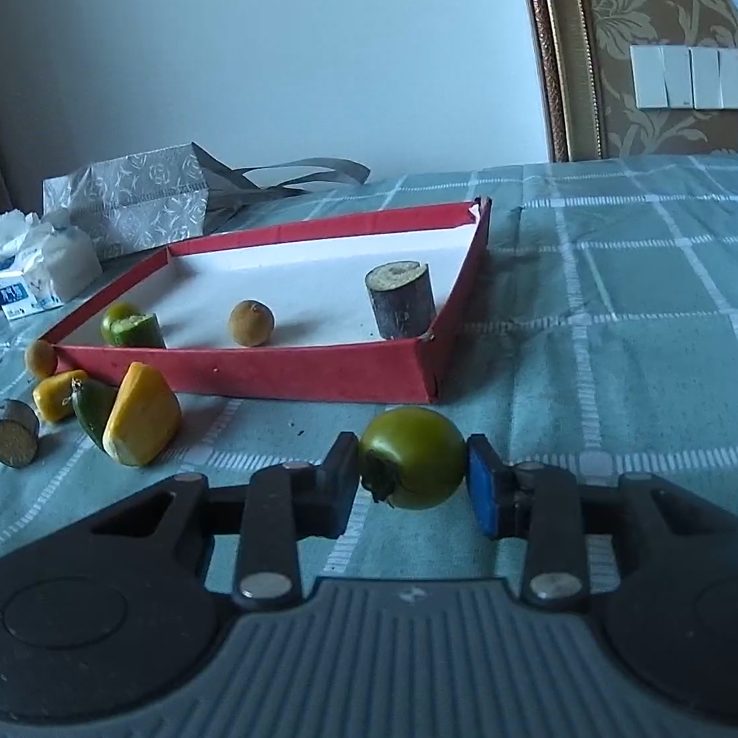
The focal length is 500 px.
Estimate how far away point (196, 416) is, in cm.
24.6
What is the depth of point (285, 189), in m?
0.644
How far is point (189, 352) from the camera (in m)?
0.237
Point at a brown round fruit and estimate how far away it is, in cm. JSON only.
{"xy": [252, 322], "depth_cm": 28.4}
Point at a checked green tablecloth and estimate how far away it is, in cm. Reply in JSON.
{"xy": [726, 366], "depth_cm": 20.0}
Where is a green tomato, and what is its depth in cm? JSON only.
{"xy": [413, 457], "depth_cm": 12.5}
